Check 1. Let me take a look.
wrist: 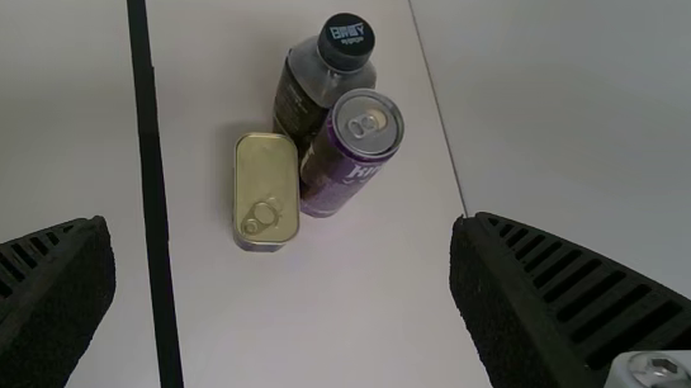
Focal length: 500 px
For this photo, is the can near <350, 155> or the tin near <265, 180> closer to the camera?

The can.

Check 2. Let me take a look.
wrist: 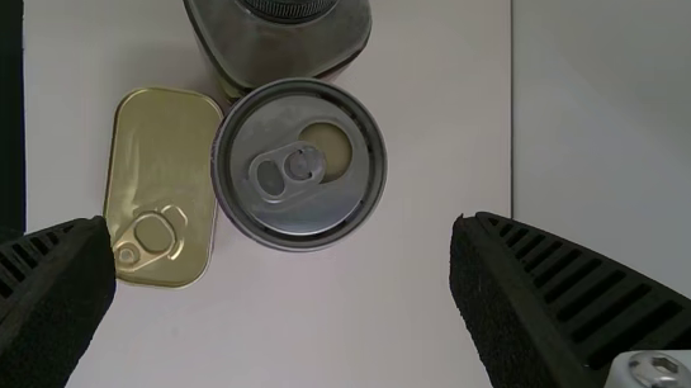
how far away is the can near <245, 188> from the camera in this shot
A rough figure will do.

16 cm.

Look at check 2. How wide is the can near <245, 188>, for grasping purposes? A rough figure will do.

5 cm.

